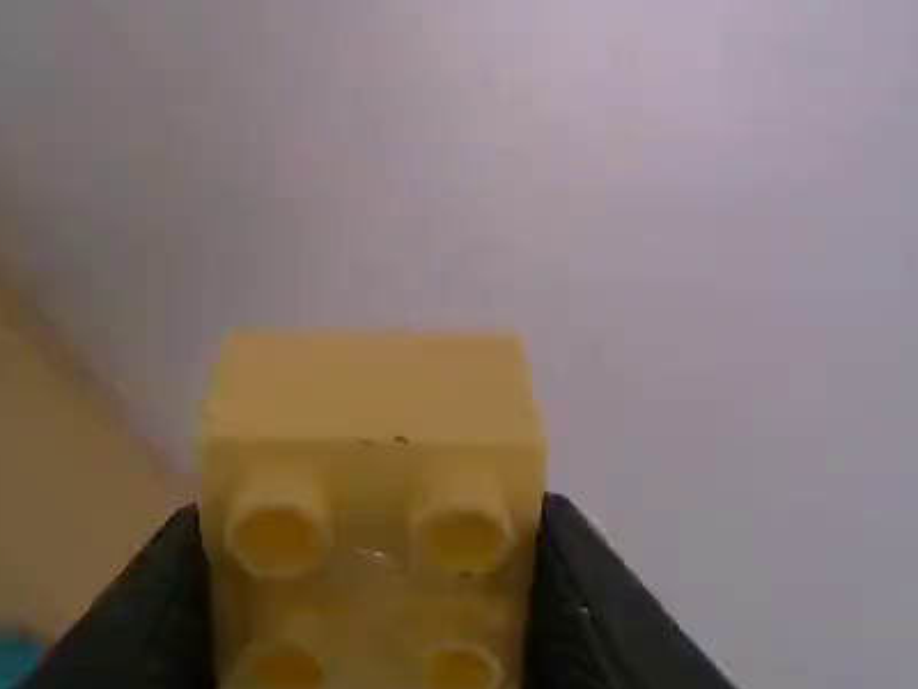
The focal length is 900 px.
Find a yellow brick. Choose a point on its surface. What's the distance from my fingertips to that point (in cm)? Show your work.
Where the fingertips would meet: at (373, 550), depth ≈ 9.5 cm
Yellow brick: at (372, 409), depth ≈ 8.5 cm
Ahead = object depth - fingertip depth = 8.5 - 9.5 = -1.0 cm
Right of the fingertips ≈ 0.0 cm
Down from the fingertips ≈ -1.7 cm
Straight-line distance = √(ahead² + right² + down²) = √((-1.0)² + 0.0² + (-1.7)²) = 2.0 cm
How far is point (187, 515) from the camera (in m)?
0.087
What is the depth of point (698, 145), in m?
0.188
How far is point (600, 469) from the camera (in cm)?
21.2
